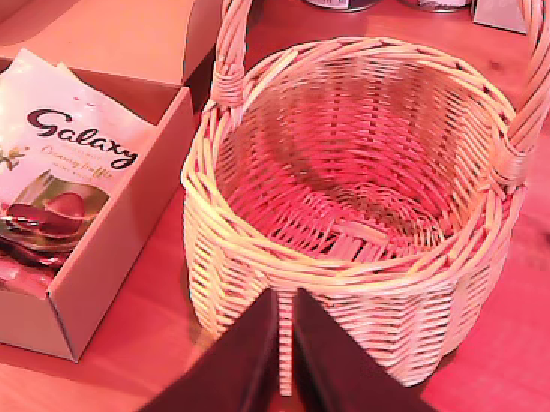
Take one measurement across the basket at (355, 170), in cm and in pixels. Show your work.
Physical span ≈ 16.8 cm
Edges: (212, 94), (525, 171)
Apparent span = √((525 - 212)² + (171 - 94)²) = 322 px
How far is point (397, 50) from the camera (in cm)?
43.1
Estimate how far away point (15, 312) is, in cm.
38.2
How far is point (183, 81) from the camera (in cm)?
50.6
